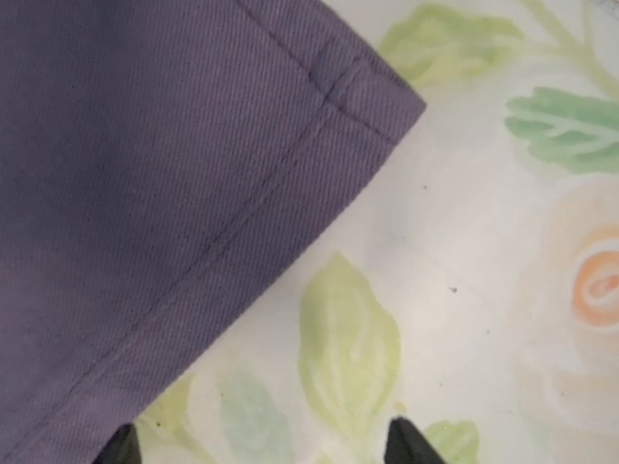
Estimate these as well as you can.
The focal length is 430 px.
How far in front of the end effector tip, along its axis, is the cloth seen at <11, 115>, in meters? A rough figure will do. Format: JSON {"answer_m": 0.06}
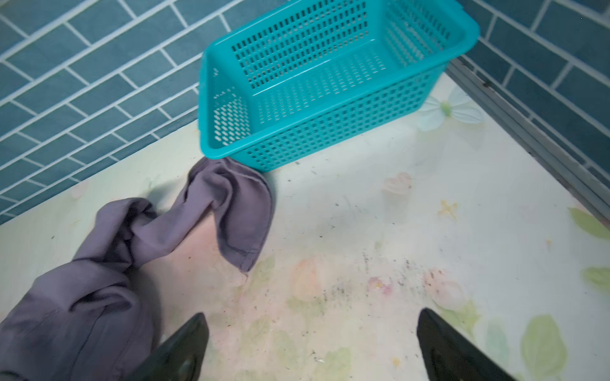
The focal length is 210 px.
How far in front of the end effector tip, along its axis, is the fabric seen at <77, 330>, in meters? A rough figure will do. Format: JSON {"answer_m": 0.11}
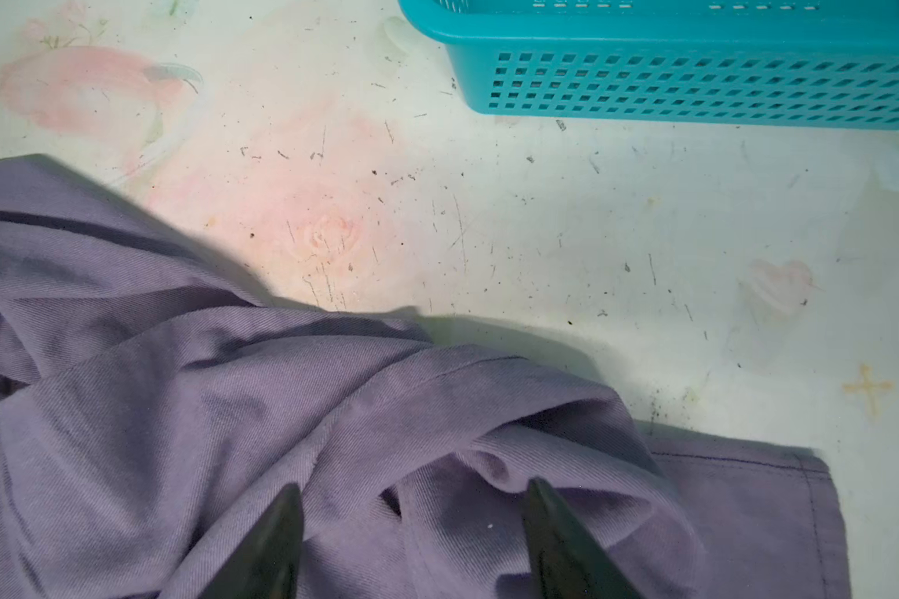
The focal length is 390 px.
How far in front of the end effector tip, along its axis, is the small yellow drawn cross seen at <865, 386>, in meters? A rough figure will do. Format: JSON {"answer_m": 0.11}
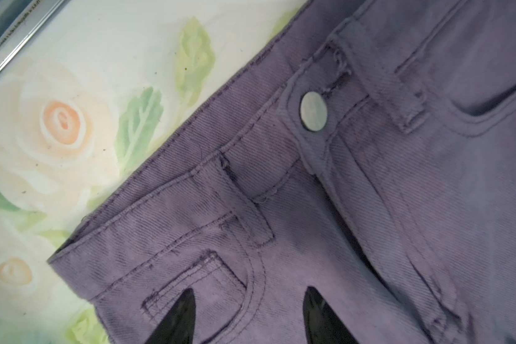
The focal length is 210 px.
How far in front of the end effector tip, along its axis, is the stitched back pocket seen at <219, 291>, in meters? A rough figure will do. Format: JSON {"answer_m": 0.03}
